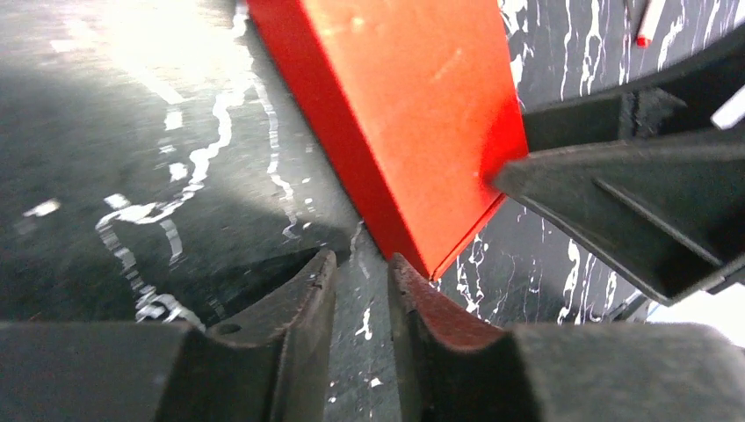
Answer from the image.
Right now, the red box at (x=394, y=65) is 2.8 in from the gripper tips.
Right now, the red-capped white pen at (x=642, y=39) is 11.7 in from the gripper tips.
